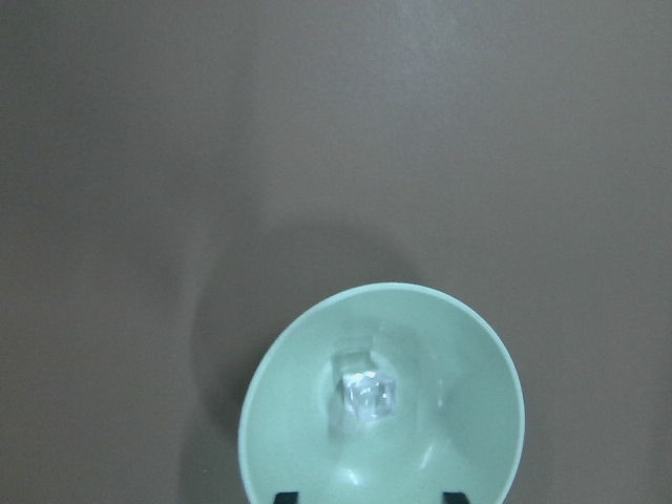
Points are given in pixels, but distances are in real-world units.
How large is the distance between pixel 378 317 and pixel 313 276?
0.141 feet

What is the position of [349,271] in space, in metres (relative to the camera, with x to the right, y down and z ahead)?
(0.007, 0.009, 0.266)

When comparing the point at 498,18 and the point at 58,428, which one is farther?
the point at 498,18

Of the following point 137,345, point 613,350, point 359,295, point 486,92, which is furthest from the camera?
point 613,350

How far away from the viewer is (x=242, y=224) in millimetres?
253

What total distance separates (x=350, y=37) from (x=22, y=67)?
16.2cm

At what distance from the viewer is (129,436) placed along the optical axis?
242 millimetres

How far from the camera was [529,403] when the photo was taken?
29.5 centimetres

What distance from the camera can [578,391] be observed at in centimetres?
30.2

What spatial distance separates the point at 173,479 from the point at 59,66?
0.210 metres

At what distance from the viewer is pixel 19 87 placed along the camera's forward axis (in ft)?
0.751

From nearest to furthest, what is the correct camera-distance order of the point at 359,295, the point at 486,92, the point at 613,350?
the point at 359,295 → the point at 486,92 → the point at 613,350

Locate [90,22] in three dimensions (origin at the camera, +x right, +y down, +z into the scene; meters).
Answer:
(-0.119, -0.112, 0.235)

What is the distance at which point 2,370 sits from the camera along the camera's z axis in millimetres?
229

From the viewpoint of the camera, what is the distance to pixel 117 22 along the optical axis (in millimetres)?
238

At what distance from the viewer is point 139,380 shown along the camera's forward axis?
243 mm

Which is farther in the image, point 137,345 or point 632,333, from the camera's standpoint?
point 632,333

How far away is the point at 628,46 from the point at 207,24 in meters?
0.256

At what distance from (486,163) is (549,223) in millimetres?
55

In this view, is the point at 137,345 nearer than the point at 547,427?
Yes

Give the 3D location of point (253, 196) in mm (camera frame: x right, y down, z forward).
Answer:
(-43, -30, 254)

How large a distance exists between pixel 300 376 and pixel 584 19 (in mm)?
272

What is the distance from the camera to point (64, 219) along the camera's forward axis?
234 millimetres
